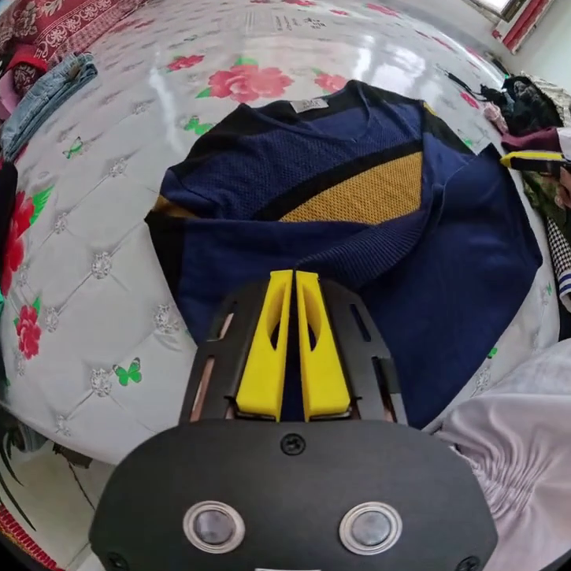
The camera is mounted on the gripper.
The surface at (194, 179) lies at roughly 25 centimeters from the camera.
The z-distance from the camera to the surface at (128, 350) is 22 centimeters.
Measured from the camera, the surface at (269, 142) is 27 centimeters away.
